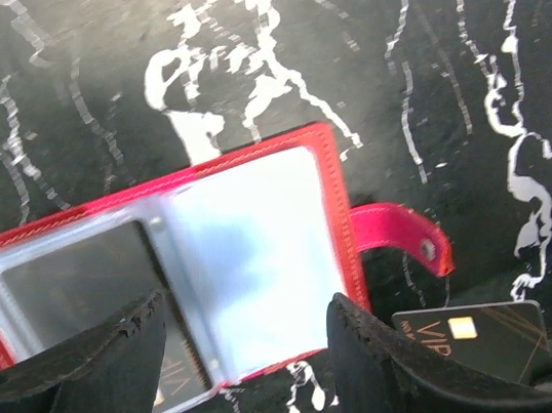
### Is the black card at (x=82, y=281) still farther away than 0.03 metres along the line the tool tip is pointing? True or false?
False.

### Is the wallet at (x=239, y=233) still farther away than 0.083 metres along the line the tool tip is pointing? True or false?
False.

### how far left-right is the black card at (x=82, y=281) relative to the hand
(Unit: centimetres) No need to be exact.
6 centimetres to the left.

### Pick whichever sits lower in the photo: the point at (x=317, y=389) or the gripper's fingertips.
The point at (x=317, y=389).

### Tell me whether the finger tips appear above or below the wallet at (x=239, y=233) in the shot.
Below.

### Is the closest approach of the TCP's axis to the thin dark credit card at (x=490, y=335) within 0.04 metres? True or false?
False.

